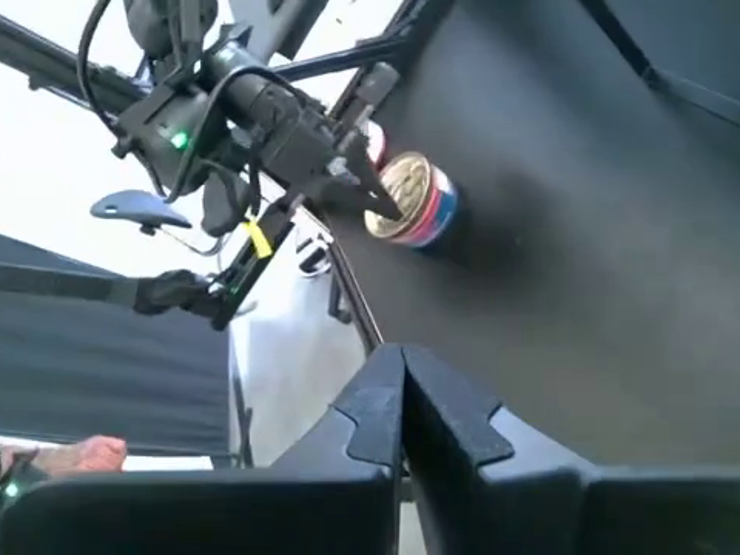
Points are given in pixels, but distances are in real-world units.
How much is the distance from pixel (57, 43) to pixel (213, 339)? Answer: About 215.7 cm.
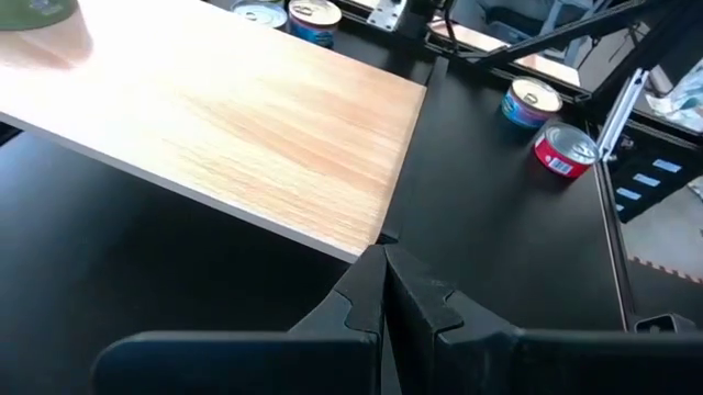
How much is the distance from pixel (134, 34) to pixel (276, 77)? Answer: About 12.1 cm.
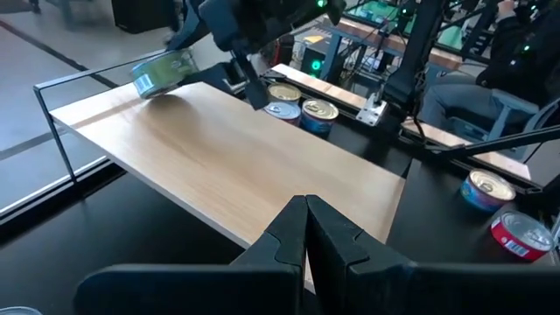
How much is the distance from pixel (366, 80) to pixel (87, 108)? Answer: About 261.7 cm.
